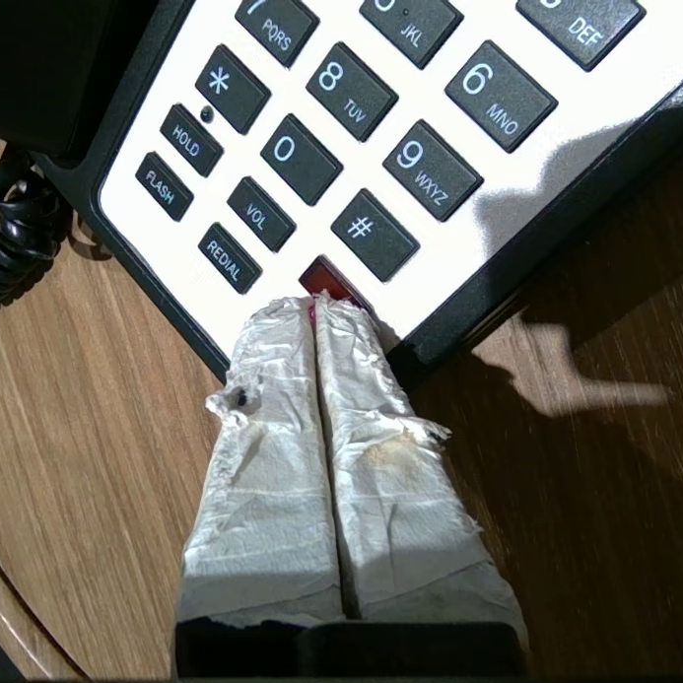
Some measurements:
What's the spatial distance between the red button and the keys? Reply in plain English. It comes to 34 millimetres.
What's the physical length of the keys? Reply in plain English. I make the keys about 15 millimetres.
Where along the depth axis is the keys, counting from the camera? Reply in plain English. Roughly 110 millimetres.
